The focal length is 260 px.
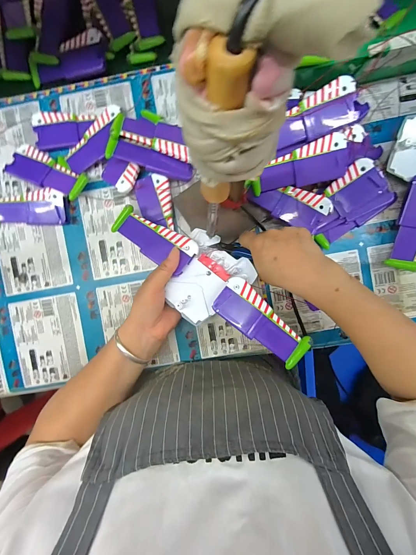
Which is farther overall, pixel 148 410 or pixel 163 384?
pixel 163 384

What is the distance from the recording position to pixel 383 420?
0.908 ft

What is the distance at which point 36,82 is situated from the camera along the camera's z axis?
1.281 ft

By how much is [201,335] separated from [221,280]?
0.342ft

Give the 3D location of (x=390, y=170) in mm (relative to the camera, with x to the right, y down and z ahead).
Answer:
(236, -139, 336)

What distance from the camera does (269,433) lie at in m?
0.230

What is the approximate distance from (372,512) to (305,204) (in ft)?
1.014

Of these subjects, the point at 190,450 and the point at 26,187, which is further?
the point at 26,187

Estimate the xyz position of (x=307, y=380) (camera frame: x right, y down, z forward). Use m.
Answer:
(0.214, 0.222, 0.557)

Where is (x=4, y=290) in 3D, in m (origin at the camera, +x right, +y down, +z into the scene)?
(-0.315, 0.020, 0.401)

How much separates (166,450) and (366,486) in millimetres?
165

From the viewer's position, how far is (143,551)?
0.564 ft

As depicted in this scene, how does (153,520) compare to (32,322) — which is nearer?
(153,520)

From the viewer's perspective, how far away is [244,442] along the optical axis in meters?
0.227

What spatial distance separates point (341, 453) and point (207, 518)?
12.2 cm

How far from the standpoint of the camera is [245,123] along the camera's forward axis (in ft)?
0.386

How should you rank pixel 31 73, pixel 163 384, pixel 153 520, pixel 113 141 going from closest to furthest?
pixel 153 520
pixel 163 384
pixel 113 141
pixel 31 73

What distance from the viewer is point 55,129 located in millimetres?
379

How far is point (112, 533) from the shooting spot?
7.10 inches

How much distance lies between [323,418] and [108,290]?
0.324 meters

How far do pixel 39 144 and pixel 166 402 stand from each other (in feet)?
1.307

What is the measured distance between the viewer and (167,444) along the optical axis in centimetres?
22.8

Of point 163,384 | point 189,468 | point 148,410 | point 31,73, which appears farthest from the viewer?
point 31,73
